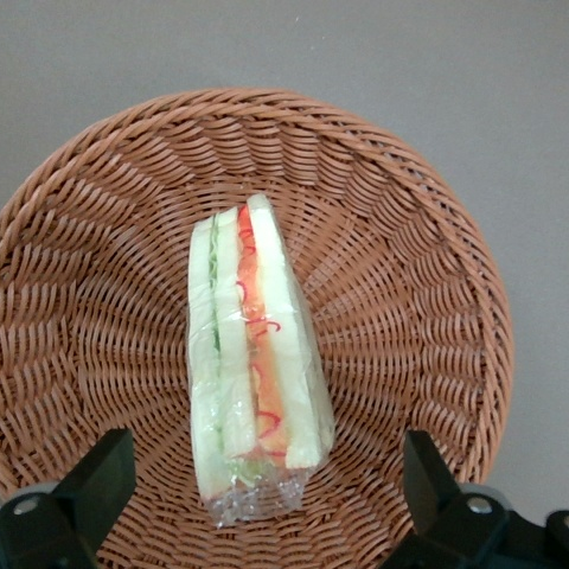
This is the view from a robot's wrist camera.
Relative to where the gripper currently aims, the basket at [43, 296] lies 5.5 inches to the left and 1.2 inches up.
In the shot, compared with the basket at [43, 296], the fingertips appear lower.
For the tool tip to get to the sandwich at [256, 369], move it 0.3 inches to the left, 0.6 inches up and 1.1 inches forward.
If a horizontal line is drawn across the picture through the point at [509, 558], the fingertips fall above it.
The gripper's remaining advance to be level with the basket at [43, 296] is 4.3 inches.
